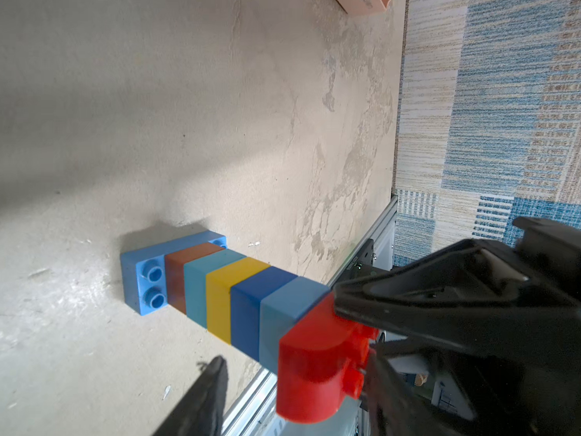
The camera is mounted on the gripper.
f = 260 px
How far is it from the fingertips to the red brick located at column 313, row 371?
0.4 cm
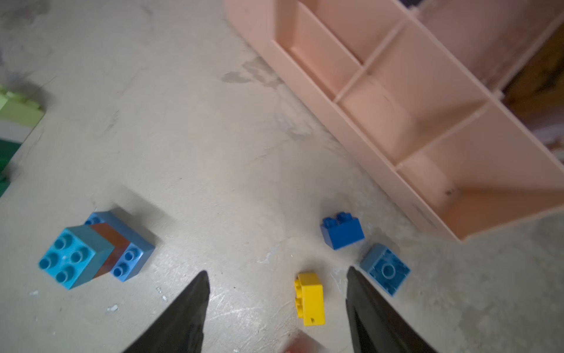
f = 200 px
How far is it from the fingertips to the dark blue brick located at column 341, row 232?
11.0 cm
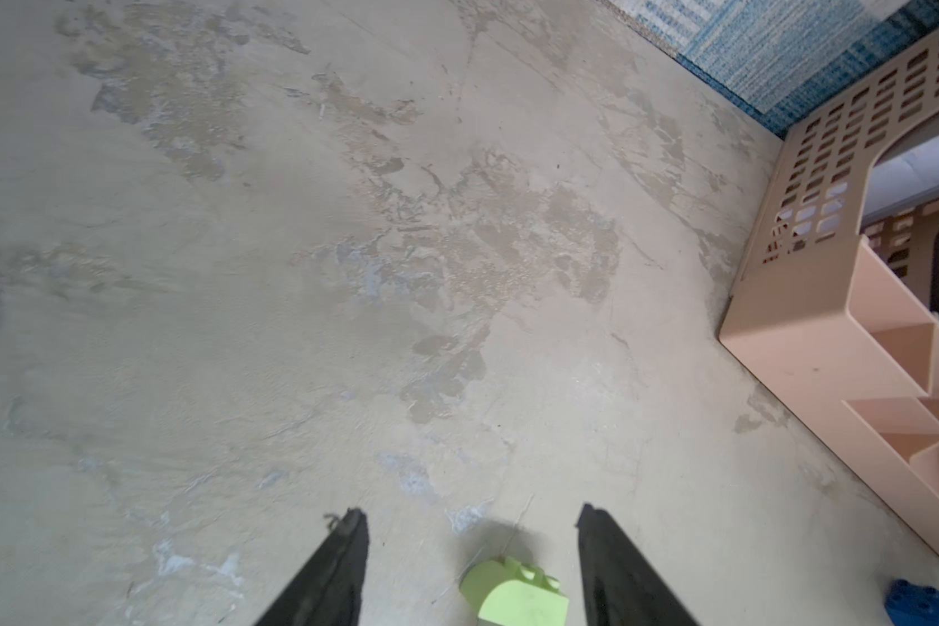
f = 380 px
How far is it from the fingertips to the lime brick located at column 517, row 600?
12.1 cm
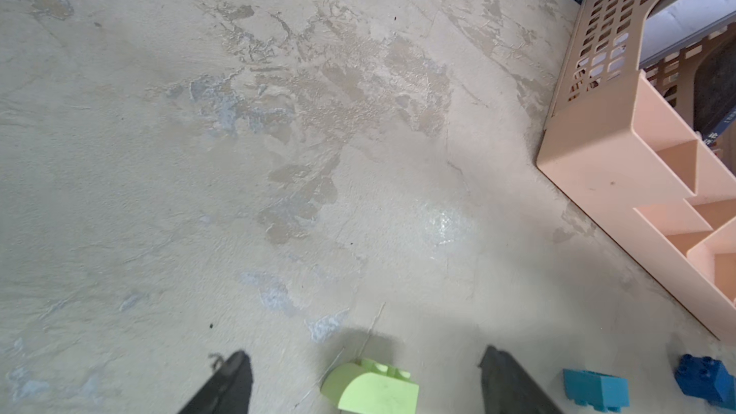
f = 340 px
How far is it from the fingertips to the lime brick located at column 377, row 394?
10.9 cm
